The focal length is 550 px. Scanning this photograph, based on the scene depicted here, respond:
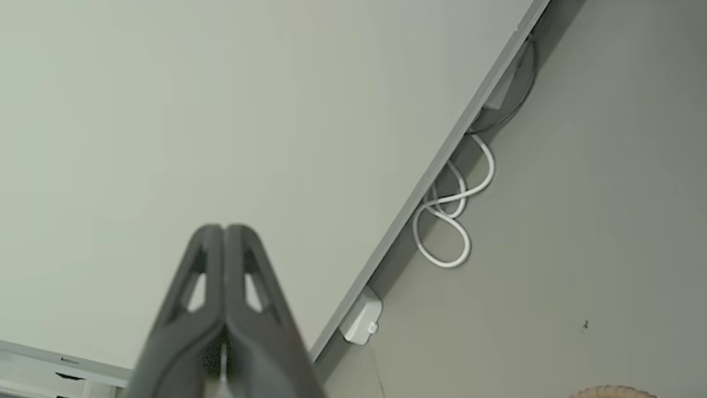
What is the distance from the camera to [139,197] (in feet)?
2.481

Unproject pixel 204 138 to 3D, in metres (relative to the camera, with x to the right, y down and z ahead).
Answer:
(-0.206, -0.086, 0.734)

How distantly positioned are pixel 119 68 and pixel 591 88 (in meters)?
0.590

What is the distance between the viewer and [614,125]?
27.29 inches

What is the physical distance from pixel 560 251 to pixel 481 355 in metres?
0.172

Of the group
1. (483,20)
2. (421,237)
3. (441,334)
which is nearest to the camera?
(483,20)

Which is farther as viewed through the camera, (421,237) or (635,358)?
(421,237)

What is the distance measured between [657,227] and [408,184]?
1.107 ft

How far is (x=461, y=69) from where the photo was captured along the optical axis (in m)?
0.779

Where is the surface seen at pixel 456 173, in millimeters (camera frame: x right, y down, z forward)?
(157, -40, 920)

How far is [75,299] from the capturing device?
2.704 ft

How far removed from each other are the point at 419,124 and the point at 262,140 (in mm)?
225

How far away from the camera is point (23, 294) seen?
0.794m

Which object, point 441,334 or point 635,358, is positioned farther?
point 441,334

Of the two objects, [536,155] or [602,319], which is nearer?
[602,319]

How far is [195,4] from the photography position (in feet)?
2.099

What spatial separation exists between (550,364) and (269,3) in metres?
0.535

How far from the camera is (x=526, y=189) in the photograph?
30.92 inches

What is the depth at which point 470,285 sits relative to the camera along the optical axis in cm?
82.1

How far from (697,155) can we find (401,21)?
34.9 centimetres

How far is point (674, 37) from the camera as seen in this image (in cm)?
66.0

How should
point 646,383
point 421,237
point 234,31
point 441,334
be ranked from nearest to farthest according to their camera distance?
point 646,383, point 234,31, point 441,334, point 421,237

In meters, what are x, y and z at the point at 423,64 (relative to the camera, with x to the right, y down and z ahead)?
(0.089, -0.178, 0.763)
